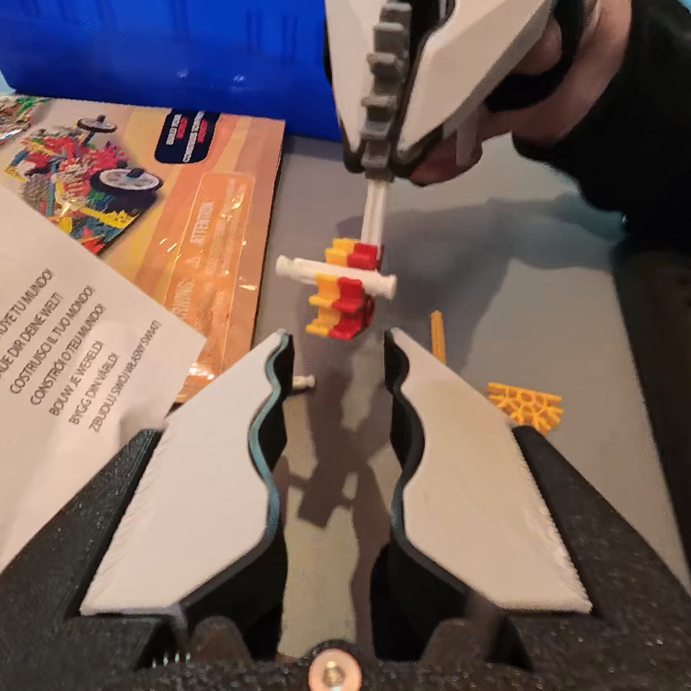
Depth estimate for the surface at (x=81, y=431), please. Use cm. 8.0 cm
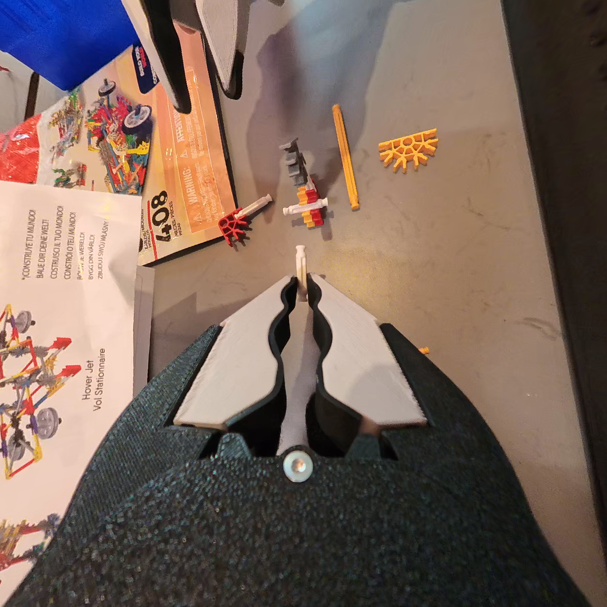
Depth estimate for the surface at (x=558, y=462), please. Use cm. 13.6 cm
